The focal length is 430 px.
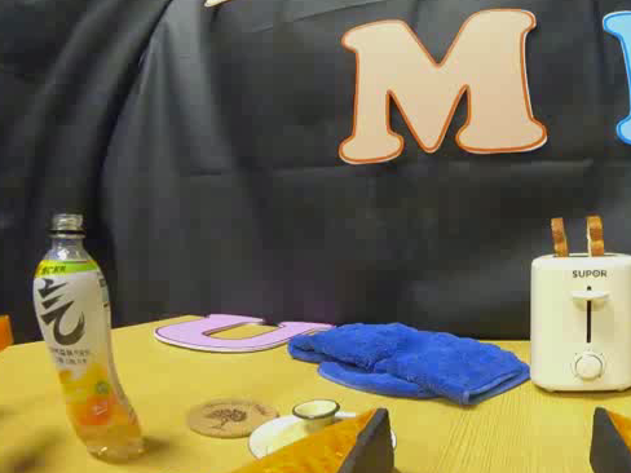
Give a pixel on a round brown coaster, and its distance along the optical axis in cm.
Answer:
(230, 418), 39.9 cm

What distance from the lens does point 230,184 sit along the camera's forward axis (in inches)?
40.45

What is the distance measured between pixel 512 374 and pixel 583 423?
153 mm

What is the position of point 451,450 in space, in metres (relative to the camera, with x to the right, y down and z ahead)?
(0.100, 0.216, 0.307)

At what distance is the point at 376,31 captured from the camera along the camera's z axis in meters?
0.773

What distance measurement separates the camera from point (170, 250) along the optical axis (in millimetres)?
1117

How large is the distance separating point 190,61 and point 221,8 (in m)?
0.206

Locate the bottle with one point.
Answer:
(80, 345)

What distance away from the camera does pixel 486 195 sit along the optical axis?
0.683 metres

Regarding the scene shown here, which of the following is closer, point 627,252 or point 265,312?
point 627,252

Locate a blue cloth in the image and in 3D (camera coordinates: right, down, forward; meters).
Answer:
[406, 361], at (0.107, 0.180, 0.496)

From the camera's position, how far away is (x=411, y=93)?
2.407 ft

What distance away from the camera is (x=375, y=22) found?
0.788m

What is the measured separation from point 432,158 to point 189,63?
33.90 inches

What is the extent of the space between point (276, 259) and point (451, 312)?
0.425 m

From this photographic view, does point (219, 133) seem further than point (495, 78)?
Yes

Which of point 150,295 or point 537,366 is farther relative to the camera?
point 150,295

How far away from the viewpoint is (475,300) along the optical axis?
28.23 inches

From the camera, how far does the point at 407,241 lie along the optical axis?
78.2 cm

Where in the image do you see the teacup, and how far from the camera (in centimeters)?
(313, 418), 22.3 centimeters

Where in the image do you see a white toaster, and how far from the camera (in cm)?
(587, 319), 35.6 cm

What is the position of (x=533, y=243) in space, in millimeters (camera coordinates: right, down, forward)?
(381, 15, 650)
